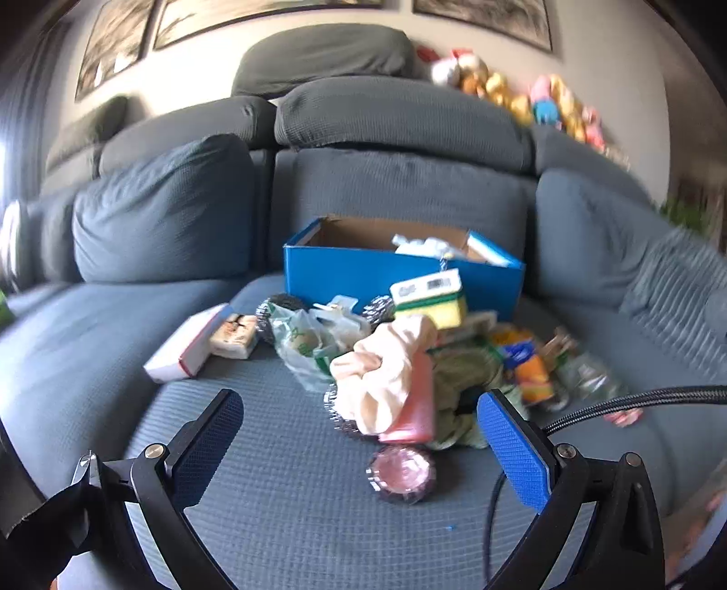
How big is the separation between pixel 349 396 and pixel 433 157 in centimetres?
67.4

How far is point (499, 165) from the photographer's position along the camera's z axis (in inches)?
24.74

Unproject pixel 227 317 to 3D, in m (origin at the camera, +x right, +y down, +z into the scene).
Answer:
(-0.193, 0.011, 0.378)

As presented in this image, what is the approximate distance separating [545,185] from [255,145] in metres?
0.772

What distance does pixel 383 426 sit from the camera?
185mm

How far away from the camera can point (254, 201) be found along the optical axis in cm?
62.0

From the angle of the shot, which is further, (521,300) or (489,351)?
(521,300)

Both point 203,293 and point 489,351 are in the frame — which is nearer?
point 489,351

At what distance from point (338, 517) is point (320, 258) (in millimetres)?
285

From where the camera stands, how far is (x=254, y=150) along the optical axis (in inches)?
25.73

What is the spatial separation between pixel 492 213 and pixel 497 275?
28.8cm

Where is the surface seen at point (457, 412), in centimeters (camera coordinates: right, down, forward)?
(8.5, 8.9, 22.4)

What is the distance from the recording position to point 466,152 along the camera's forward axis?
61.2 centimetres

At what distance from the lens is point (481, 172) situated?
1.875 ft

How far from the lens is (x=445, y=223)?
549 millimetres

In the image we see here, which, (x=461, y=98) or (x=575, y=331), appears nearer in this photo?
(x=575, y=331)

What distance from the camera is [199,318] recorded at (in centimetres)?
36.3
